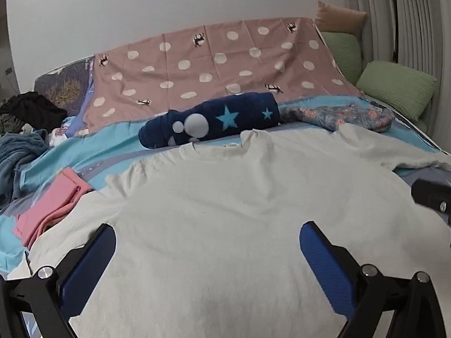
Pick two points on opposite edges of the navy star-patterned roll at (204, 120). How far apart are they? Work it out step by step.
True size ≈ 36.6 cm
Opposite edges: (138, 134), (277, 105)
Size in the image = sqrt((277 - 138)^2 + (134 - 105)^2) = 142 px
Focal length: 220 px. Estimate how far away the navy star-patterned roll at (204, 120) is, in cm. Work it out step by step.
Depth = focal length * true size / size in the image = 220 * 36.6 / 142 = 56.7 cm
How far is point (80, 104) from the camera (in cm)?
111.6
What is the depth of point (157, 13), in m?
1.160
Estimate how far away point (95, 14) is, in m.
1.116
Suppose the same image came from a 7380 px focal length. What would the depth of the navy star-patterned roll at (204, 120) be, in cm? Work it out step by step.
Depth = focal length * true size / size in the image = 7380 * 36.6 / 142 = 1902.2 cm
